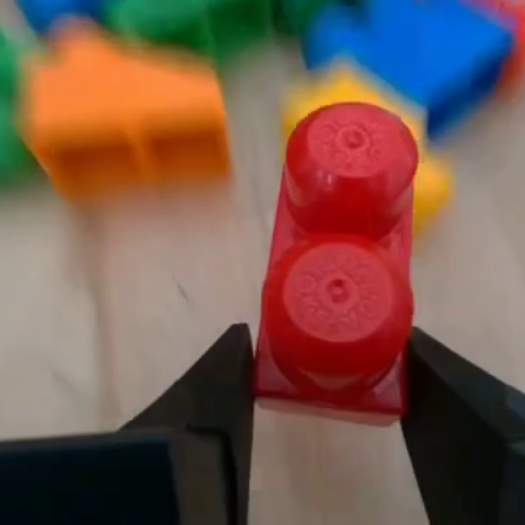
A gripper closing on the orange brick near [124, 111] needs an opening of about 6.2 cm.
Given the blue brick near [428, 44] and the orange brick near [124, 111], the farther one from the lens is the blue brick.
